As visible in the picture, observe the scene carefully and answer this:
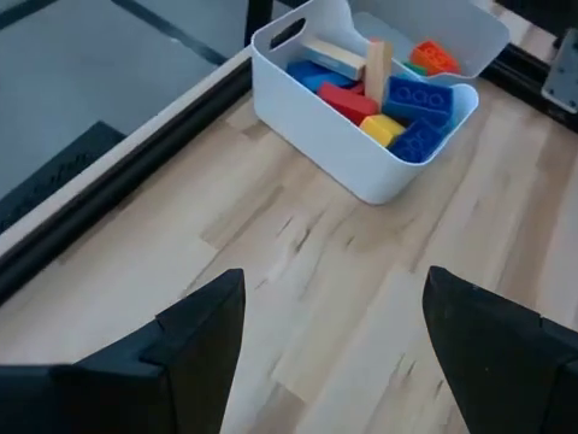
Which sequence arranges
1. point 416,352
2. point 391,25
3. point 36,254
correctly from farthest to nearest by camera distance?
point 391,25, point 416,352, point 36,254

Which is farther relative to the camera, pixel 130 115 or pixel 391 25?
pixel 130 115

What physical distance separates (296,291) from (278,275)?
0.067 ft

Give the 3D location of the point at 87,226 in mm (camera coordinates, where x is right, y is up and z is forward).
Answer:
(-164, -7, 318)

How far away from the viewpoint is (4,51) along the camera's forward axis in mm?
1478

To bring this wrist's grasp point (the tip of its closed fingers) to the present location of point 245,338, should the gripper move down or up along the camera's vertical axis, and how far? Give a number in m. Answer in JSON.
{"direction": "down", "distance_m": 0.075}

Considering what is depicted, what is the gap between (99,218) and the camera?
1.068 feet

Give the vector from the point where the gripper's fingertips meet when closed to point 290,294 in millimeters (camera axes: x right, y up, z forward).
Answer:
(-11, -45, 219)

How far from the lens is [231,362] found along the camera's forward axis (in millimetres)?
91

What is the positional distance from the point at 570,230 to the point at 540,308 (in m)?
0.111

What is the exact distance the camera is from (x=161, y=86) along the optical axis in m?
1.529

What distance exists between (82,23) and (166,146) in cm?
163.6

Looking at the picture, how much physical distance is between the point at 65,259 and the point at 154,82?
1.387 metres

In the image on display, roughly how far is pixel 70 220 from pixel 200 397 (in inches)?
11.19

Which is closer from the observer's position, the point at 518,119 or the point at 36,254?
the point at 36,254

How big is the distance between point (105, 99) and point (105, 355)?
5.262ft

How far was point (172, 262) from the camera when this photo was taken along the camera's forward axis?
32.3 cm

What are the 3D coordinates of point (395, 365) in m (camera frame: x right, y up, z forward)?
(0.087, -0.121, 0.314)

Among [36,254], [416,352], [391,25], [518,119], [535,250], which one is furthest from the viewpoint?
[391,25]

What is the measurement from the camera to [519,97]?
0.509m

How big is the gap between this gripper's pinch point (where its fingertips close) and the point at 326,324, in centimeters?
22.3

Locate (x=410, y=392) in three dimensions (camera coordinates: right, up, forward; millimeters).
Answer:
(96, -140, 306)

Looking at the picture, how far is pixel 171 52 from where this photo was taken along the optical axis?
63.79 inches

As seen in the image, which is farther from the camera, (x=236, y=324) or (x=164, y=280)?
(x=164, y=280)

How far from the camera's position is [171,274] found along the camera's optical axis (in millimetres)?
318

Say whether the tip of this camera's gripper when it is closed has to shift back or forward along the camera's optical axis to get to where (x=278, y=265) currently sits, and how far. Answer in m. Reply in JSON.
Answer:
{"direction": "forward", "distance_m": 0.229}

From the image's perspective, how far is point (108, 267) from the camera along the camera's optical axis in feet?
1.020
